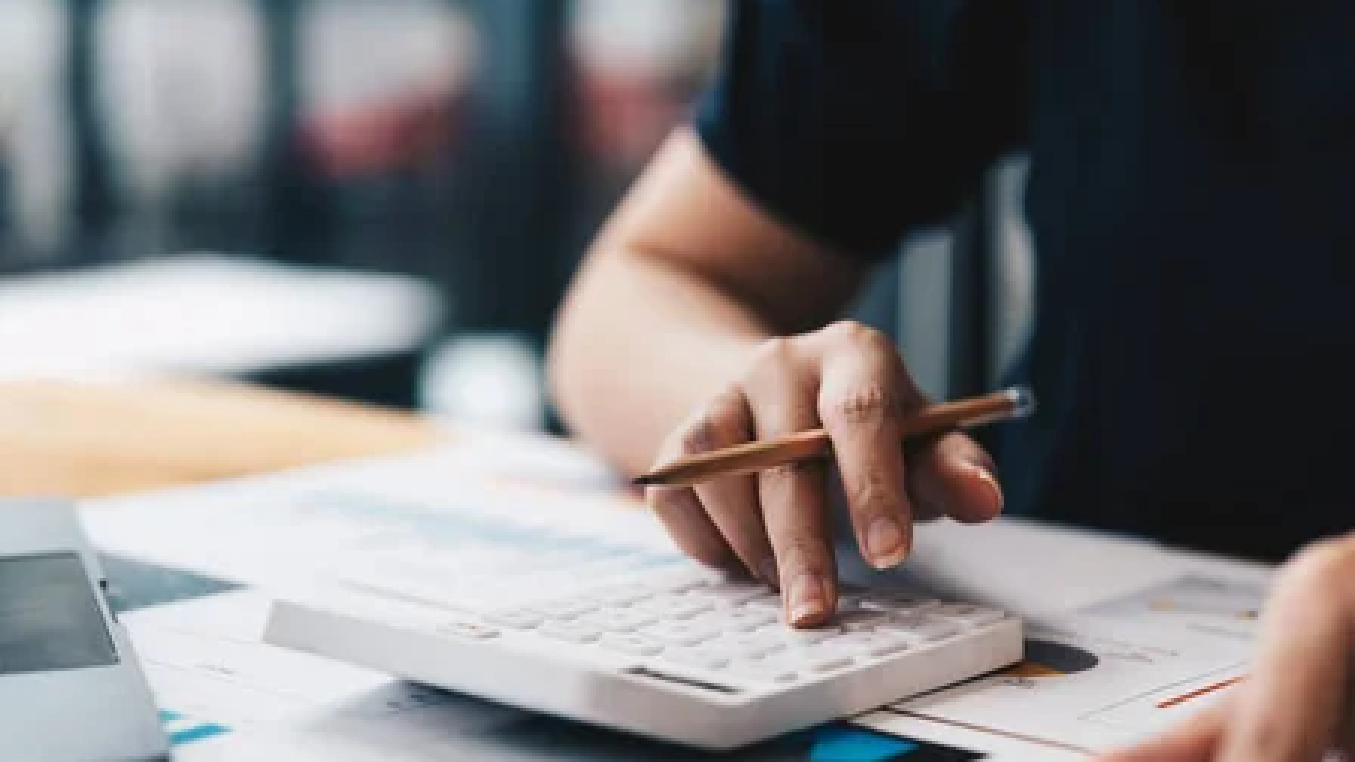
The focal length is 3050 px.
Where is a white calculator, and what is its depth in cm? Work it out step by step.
Location: (648, 648)
Opposite edges: (267, 630), (1017, 660)
Span in pixels = sqrt((1017 - 267)**2 + (660 - 630)**2) = 751 px
Actual span ~ 18.5 cm
Distance from the camera = focal length * actual span / span in pixels = 3050 * 18.5 / 751 = 75.1 cm
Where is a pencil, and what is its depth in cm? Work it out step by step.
Location: (824, 442)
Opposite edges: (636, 482), (1032, 400)
Span in pixels = sqrt((1032 - 636)**2 + (482 - 400)**2) = 404 px
Actual span ~ 11.1 cm
Distance from the camera = focal length * actual span / span in pixels = 3050 * 11.1 / 404 = 83.8 cm
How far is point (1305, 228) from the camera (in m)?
1.030
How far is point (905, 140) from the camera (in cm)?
114.4
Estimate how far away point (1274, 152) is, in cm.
103.6
